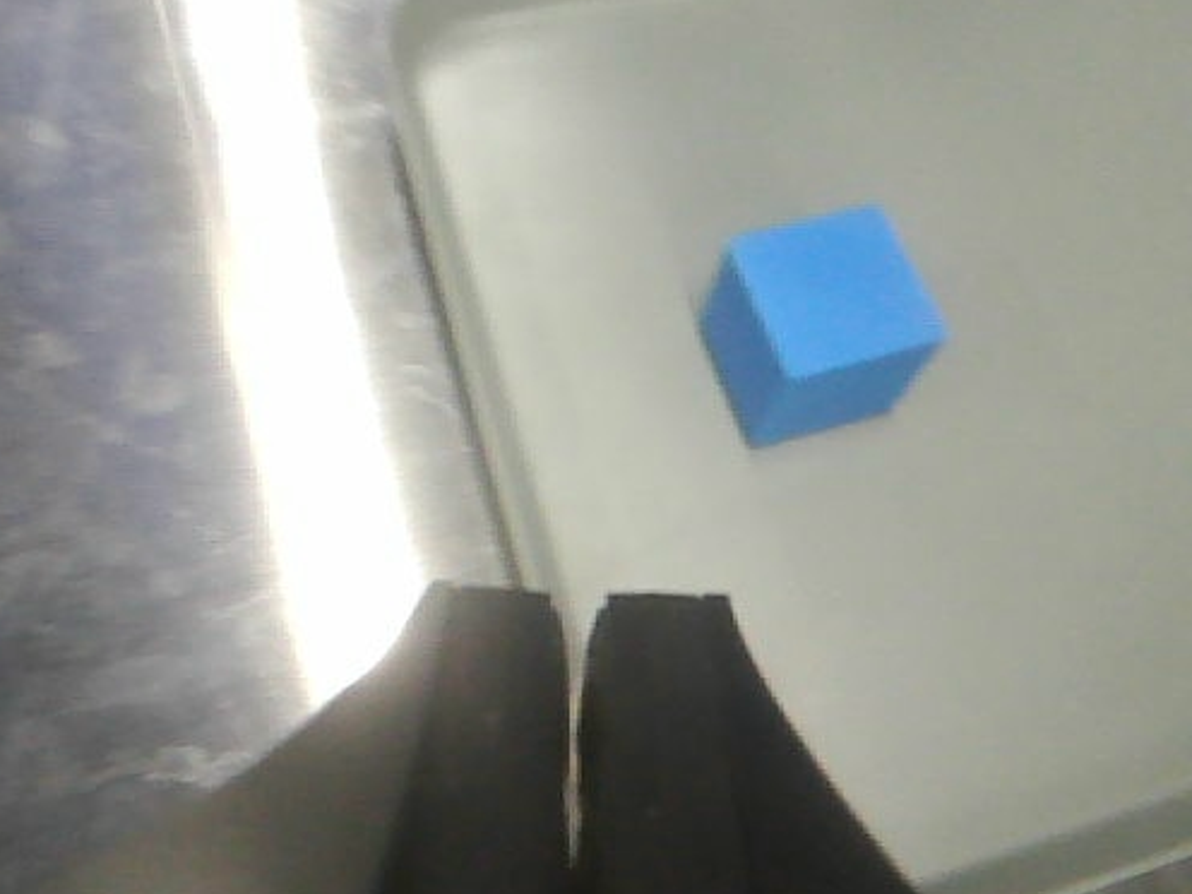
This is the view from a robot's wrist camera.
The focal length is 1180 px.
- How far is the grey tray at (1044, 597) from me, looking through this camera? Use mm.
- approx. 258 mm
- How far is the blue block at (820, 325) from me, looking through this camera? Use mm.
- approx. 238 mm
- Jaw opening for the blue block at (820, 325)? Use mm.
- approx. 47 mm
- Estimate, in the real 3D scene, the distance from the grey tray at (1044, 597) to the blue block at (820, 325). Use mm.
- approx. 81 mm
